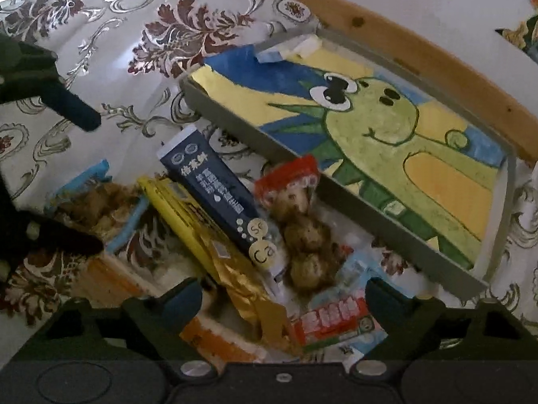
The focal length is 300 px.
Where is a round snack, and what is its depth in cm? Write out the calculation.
Location: (308, 271)
Edges: (289, 274), (327, 271)
Size in the image = √((327 − 289)² + (274 − 271)²) = 38 px
True size ≈ 2.8 cm
Distance = focal length × true size / size in the image = 300 × 2.8 / 38 = 22.1 cm
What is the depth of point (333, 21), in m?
0.442
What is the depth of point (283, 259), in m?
0.233
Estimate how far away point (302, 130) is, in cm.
30.8
